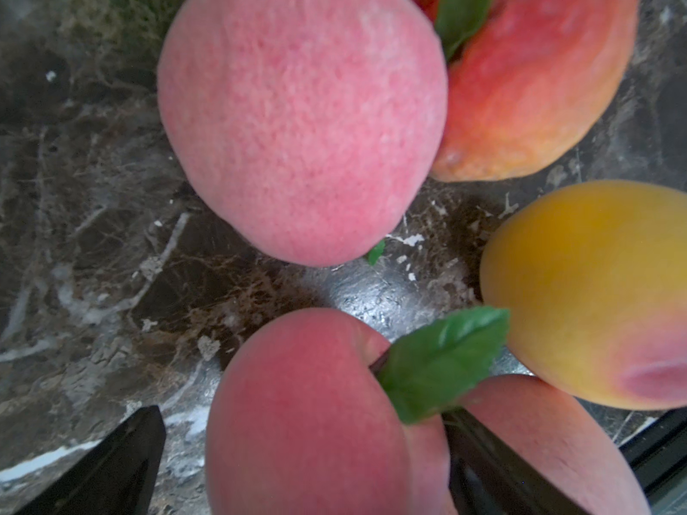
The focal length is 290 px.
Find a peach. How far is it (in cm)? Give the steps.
Position in the image: (599, 263)
Edges: (597, 181), (597, 402)
Apparent span = 402 - 181 = 221 px
Actual span ≈ 7.7 cm
Distance from the camera = focal length × actual span / apparent span = 290 × 7.7 / 221 = 10.1 cm
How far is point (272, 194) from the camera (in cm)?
6.4
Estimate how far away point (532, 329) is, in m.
0.111
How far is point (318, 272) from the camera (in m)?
0.133
